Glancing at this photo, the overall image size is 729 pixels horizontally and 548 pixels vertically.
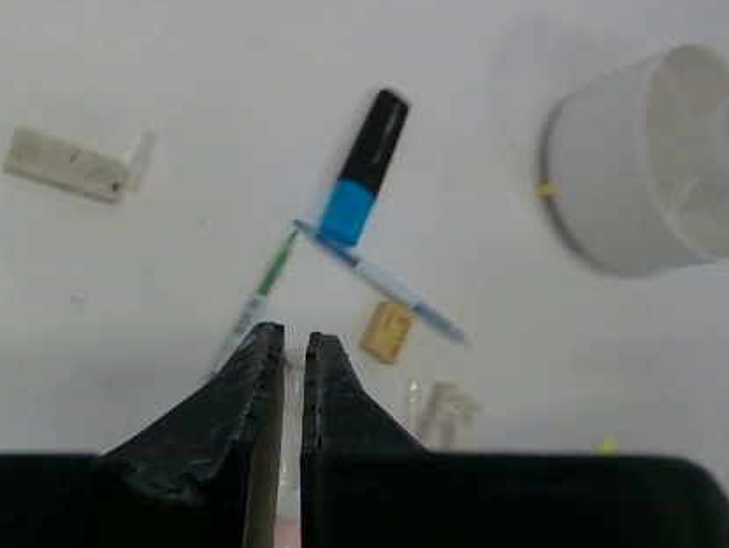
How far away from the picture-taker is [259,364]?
117mm

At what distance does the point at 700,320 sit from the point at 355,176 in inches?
14.21

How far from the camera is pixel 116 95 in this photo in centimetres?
34.9

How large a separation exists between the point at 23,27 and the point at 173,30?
7.7cm

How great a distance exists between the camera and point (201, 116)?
1.225 feet

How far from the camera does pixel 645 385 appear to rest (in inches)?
21.72

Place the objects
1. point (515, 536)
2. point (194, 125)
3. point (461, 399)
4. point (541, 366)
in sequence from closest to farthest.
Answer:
point (515, 536) → point (194, 125) → point (461, 399) → point (541, 366)

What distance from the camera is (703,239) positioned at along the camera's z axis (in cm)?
47.5

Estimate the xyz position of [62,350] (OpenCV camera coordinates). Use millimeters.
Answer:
(-145, 37, 322)

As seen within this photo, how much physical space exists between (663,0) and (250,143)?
0.439 m

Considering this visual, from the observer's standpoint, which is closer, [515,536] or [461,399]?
[515,536]

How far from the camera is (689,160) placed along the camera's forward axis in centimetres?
44.9

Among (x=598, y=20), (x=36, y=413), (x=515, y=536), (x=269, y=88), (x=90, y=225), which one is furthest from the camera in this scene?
(x=598, y=20)

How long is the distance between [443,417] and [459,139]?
0.186 meters

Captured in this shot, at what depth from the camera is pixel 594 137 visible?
1.504ft

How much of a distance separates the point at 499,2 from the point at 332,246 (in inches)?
9.51

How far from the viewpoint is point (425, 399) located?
1.428 feet

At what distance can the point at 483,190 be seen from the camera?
481mm

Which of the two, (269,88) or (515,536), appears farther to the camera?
(269,88)

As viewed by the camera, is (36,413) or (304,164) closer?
(36,413)

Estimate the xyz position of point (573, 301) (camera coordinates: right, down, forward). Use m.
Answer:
(0.153, 0.020, 0.517)

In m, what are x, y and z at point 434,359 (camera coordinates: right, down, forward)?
(0.044, 0.054, 0.442)

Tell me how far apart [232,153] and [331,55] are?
0.096 m
